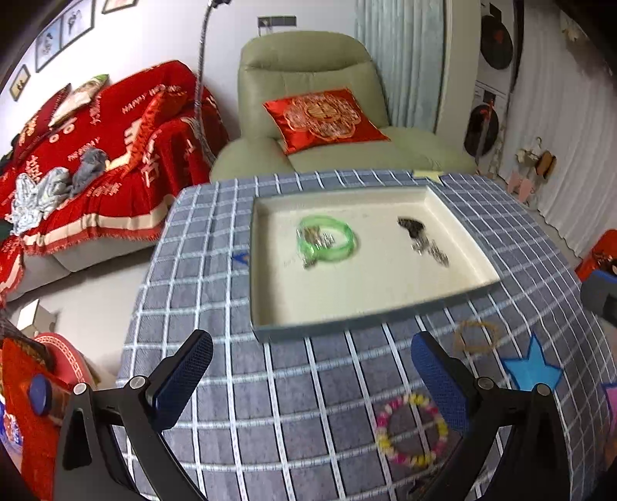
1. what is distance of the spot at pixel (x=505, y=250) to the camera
Maybe 0.302 m.
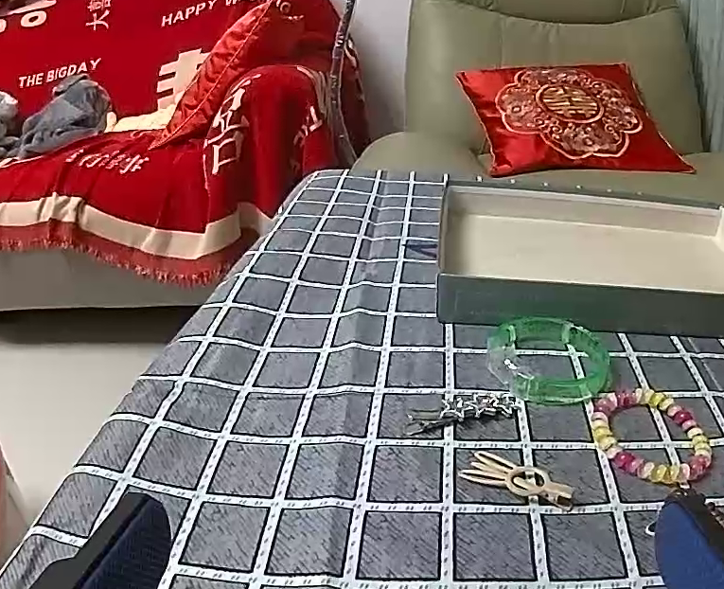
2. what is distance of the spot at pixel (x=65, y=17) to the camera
Maybe 1.542 m.
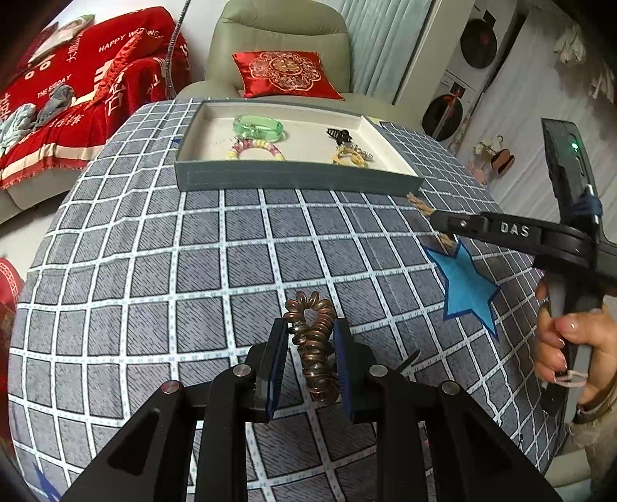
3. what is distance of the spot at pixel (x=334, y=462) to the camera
Maybe 0.108 m.
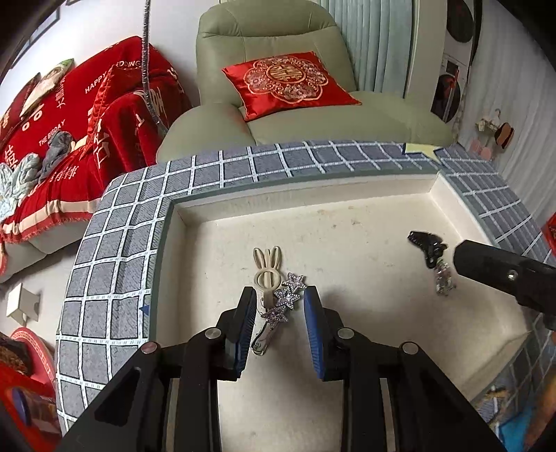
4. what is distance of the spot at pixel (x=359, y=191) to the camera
Maybe 0.200 m.
